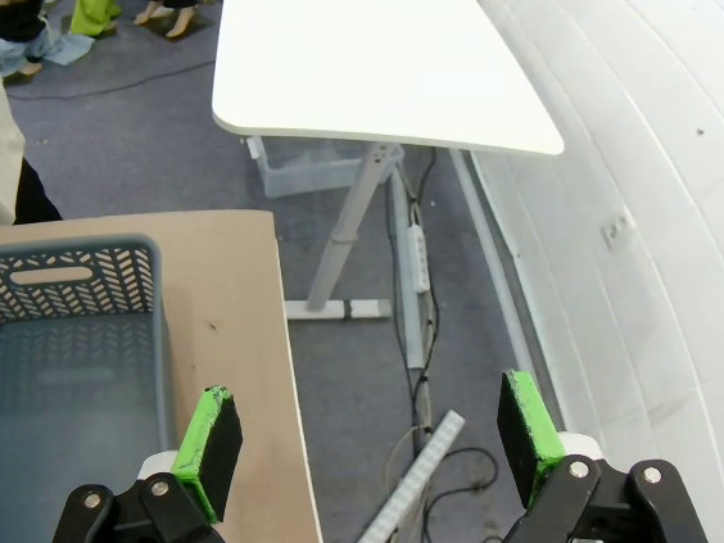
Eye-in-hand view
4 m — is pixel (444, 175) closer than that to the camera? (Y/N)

Y

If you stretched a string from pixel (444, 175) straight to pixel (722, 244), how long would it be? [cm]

121.6 cm

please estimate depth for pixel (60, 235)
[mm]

448 mm

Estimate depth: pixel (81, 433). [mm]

360 mm

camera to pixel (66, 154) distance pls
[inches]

58.7 in

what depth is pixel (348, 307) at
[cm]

149.2 cm

